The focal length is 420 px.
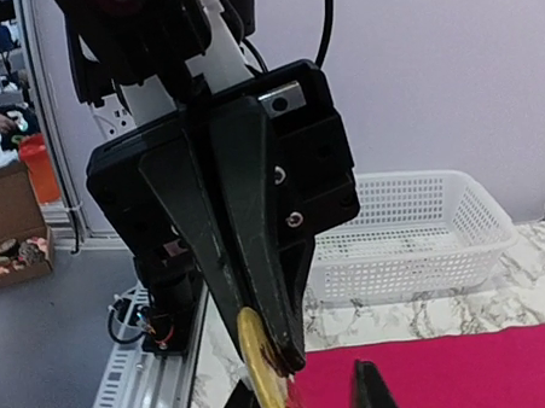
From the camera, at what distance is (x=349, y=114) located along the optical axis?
27.93 inches

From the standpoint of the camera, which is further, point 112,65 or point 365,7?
point 365,7

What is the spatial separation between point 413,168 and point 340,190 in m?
0.644

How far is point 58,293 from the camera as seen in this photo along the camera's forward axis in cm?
66.5

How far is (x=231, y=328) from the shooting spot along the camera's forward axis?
0.335ft

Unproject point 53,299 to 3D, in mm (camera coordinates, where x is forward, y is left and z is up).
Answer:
(654, 385, -172)

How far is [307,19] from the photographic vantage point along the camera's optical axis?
24.25 inches

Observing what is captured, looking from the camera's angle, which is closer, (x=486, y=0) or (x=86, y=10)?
(x=86, y=10)

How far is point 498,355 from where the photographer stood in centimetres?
48.3

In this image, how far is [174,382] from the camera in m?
0.512

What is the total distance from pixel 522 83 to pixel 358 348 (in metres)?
0.567

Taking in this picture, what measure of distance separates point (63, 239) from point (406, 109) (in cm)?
73.6

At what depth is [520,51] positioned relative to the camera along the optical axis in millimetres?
634

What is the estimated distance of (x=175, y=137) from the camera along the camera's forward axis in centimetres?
13.8

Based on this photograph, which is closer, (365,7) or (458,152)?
(365,7)

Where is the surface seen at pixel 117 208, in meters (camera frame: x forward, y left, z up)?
(0.153, 0.059, -0.002)
